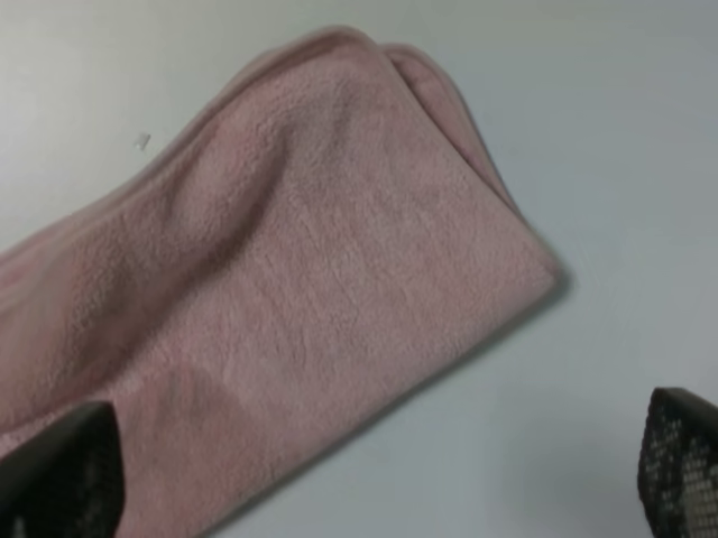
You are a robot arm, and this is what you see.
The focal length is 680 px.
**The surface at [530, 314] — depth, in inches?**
14.6 in

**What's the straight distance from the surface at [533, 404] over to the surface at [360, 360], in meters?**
0.099 m

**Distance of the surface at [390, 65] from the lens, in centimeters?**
32.4 cm

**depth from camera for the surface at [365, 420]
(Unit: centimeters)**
36.1 cm

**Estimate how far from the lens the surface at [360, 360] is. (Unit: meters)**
0.355 m

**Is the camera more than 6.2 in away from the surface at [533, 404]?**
Yes

